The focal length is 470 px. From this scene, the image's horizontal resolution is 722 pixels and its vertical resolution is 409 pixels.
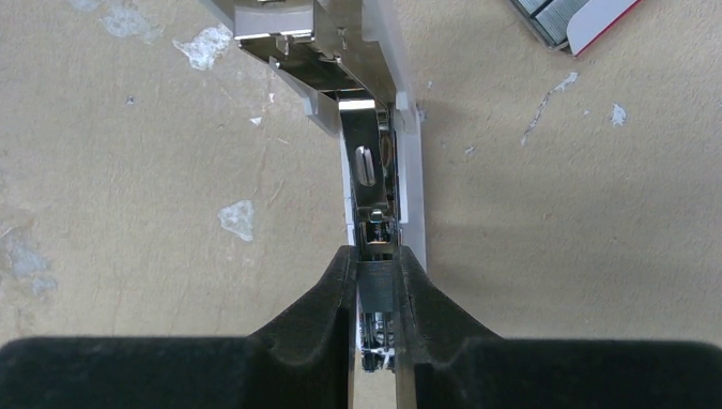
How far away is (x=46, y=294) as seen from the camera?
0.222 m

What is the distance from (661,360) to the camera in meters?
0.032

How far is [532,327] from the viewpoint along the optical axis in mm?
182

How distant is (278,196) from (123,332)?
0.337 ft

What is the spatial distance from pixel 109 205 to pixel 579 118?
0.195 metres

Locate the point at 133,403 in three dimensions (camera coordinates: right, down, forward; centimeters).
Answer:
(-1.6, 1.4, 3.2)

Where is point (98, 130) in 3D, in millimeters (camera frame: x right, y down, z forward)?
(-111, -31, 200)

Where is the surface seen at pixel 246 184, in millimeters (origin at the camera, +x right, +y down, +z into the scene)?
(-47, -8, 192)

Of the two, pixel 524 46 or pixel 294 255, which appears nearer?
pixel 524 46

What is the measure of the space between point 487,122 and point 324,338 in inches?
4.69

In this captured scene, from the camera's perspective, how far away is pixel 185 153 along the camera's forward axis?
7.67 inches

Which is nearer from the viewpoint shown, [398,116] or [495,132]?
[398,116]

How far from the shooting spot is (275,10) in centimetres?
6.9

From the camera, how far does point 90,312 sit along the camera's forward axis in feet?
0.721

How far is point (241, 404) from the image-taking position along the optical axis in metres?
0.034

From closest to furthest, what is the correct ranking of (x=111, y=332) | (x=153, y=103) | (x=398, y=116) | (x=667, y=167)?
1. (x=398, y=116)
2. (x=667, y=167)
3. (x=153, y=103)
4. (x=111, y=332)

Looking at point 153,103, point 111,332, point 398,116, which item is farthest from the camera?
point 111,332

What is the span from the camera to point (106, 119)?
0.198m

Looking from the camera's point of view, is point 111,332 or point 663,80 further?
point 111,332

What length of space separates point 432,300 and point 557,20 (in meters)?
0.110

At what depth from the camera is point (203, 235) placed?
0.201 meters

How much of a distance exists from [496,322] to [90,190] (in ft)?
0.598

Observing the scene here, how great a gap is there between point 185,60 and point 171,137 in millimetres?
32
